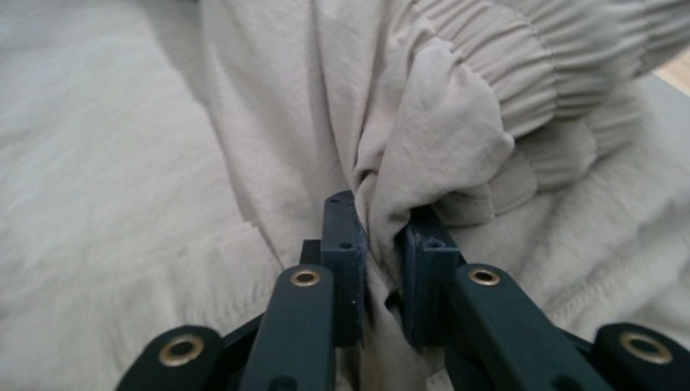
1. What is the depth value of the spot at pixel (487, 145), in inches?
Maybe 3.0in.
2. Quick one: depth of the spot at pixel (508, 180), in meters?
Looks like 0.110m.
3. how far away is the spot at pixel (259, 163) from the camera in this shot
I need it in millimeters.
Approximately 114mm.
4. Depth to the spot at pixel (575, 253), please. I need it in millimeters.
Roughly 102mm.
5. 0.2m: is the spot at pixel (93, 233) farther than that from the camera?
no
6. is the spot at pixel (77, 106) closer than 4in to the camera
no
